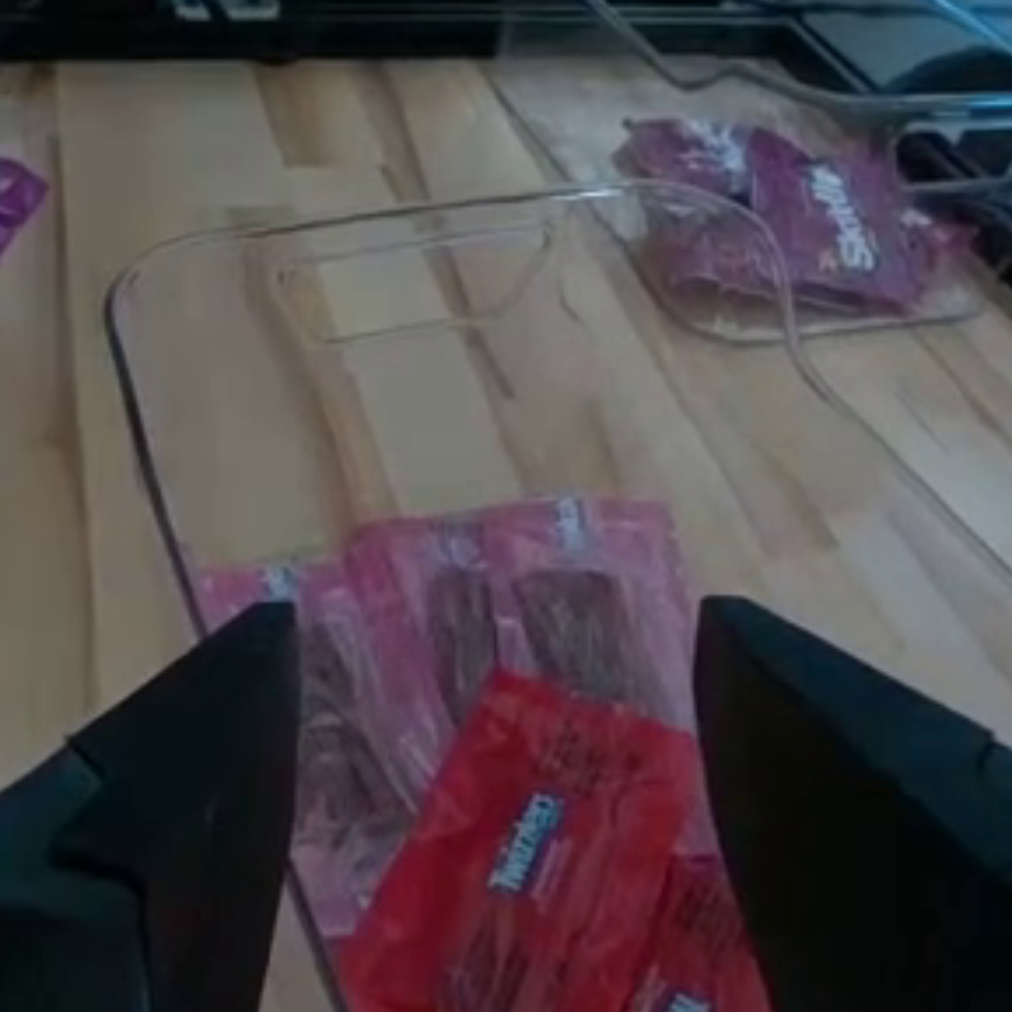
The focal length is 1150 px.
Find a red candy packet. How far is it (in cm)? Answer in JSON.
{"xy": [488, 957], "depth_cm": 23.5}
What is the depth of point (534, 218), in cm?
47.9
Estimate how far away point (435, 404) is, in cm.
38.7
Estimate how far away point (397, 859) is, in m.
0.254
